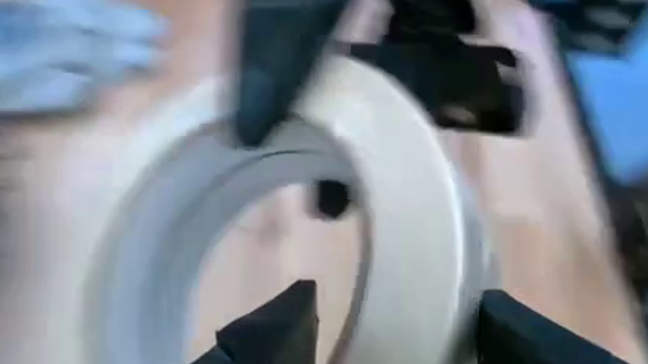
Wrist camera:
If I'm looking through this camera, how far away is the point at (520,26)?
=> approximately 54.7 centimetres
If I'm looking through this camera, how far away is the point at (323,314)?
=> approximately 37.8 centimetres
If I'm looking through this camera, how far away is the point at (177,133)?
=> approximately 15.5 centimetres
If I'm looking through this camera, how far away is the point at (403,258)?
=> approximately 9.9 centimetres
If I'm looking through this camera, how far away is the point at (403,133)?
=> approximately 11.2 centimetres
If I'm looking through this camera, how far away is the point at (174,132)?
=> approximately 15.5 centimetres
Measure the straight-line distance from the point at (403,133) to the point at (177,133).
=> approximately 7.4 centimetres
